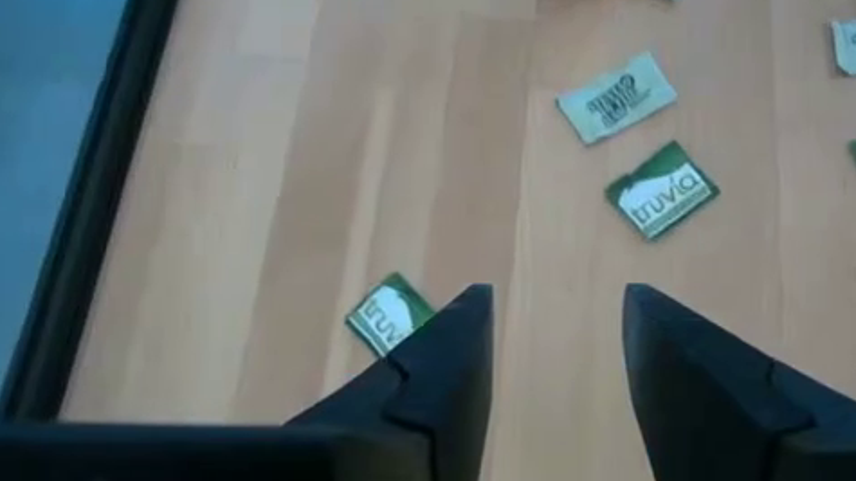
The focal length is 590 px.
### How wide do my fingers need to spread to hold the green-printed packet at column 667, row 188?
4.7 centimetres

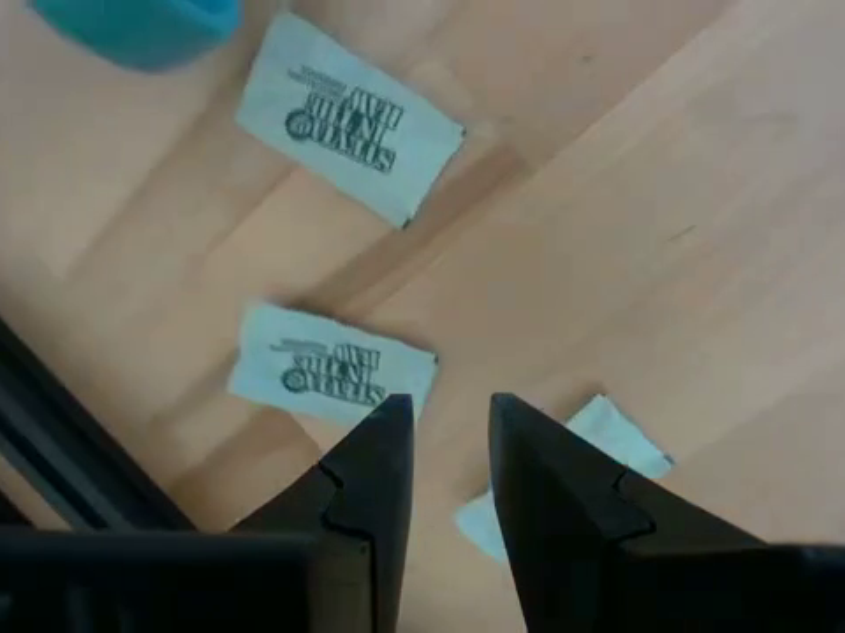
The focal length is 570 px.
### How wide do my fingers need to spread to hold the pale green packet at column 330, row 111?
3.2 centimetres

